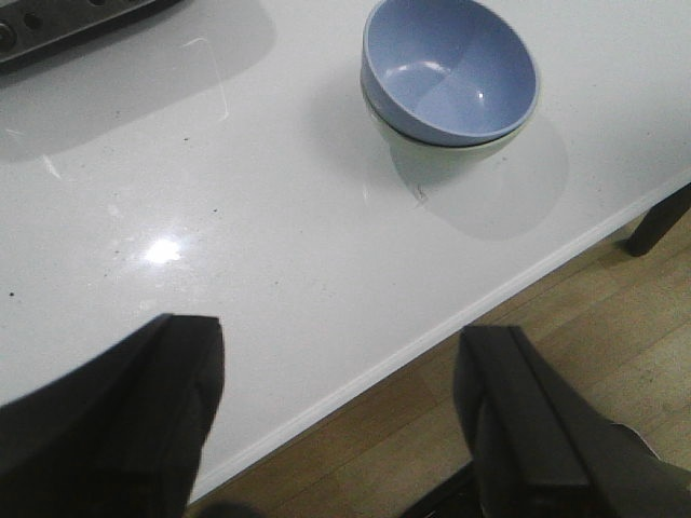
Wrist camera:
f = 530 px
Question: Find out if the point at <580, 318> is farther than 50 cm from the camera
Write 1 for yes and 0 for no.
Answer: 1

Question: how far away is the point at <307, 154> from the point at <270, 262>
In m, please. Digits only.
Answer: 0.099

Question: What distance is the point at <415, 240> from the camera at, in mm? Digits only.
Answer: 399

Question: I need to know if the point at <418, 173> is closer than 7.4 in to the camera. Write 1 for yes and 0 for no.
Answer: 0

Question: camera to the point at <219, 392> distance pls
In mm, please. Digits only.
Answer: 110

